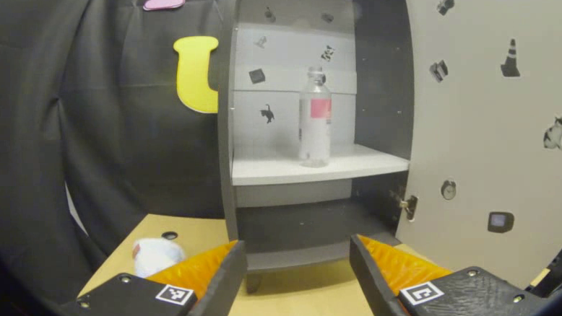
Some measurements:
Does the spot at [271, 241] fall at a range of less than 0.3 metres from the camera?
No

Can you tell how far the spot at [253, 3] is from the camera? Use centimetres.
51.9 centimetres

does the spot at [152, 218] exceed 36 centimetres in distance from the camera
Yes

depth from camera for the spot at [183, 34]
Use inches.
27.7 inches

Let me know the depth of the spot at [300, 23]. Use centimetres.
56.6 centimetres

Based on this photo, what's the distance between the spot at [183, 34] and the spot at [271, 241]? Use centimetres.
84.6 centimetres

